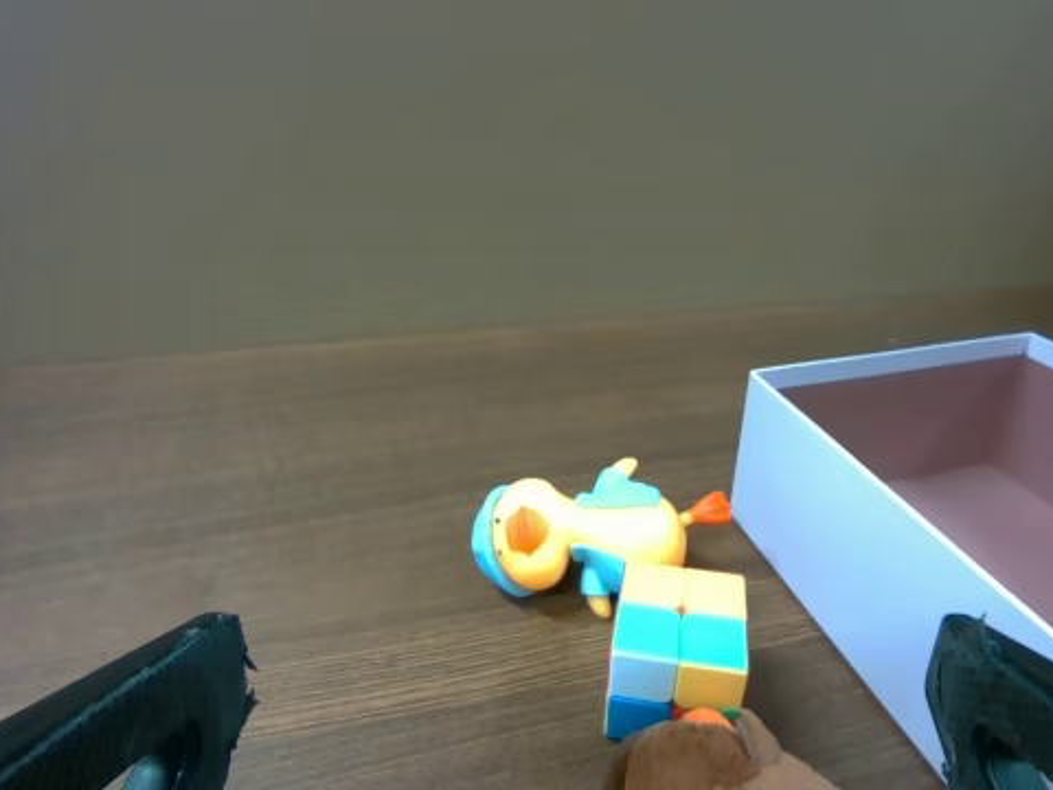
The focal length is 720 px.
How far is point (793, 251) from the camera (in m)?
0.67
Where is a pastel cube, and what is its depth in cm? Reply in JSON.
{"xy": [714, 591], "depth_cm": 28.4}
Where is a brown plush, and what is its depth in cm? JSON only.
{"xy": [685, 755], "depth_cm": 20.7}
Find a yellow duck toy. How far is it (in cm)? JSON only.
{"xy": [613, 527], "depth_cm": 32.6}
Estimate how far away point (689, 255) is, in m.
0.65
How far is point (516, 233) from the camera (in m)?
0.60
